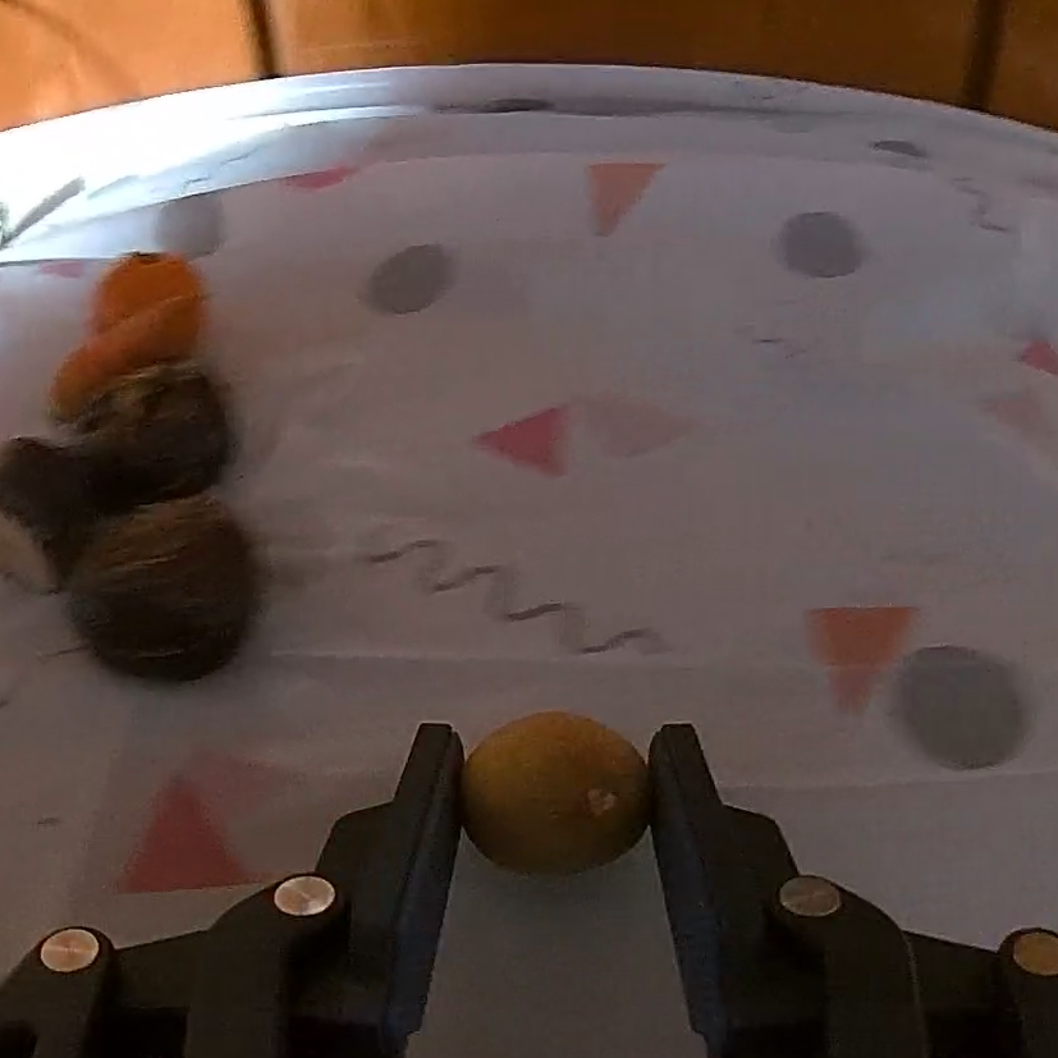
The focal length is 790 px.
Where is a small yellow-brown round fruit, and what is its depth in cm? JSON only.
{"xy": [553, 789], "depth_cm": 10.3}
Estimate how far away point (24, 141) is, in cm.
34.5
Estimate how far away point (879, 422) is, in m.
0.197
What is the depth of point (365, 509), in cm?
18.0
